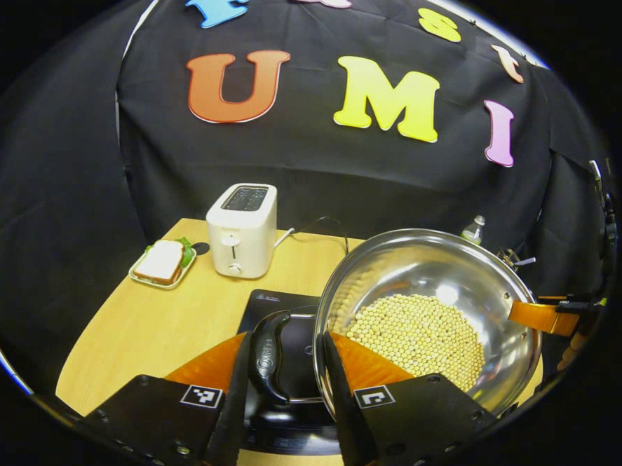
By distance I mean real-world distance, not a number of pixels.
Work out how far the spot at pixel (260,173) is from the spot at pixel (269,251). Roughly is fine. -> approximately 30 centimetres
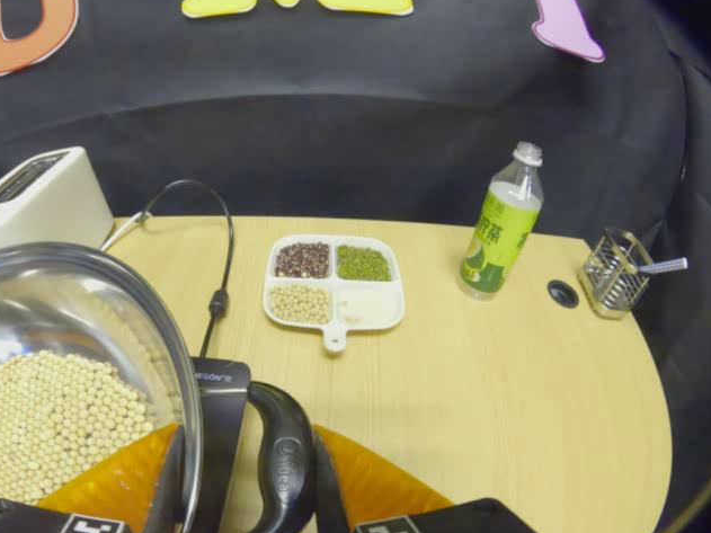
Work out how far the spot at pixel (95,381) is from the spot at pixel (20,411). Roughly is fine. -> approximately 6 centimetres
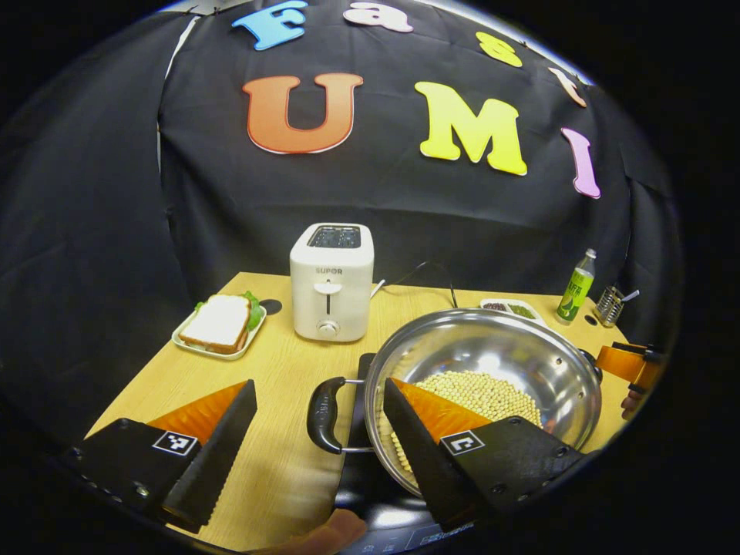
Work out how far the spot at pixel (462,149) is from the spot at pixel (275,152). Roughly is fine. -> approximately 48 centimetres
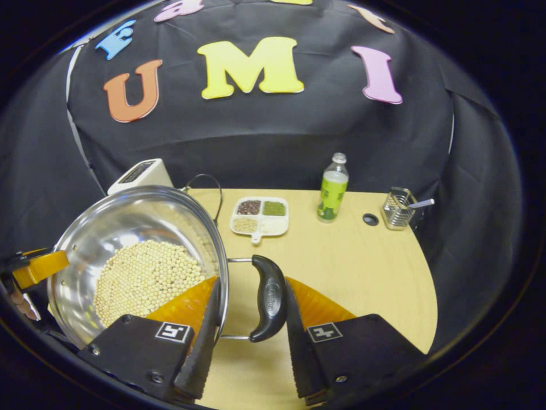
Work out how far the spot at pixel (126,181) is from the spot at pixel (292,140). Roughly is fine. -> approximately 60 centimetres
